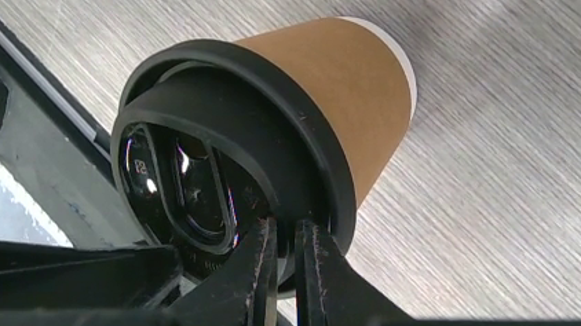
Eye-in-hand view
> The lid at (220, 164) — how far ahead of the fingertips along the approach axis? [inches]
0.6 inches.
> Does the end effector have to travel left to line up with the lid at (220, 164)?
Yes.
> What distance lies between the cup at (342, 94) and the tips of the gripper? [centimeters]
4.3 centimeters.
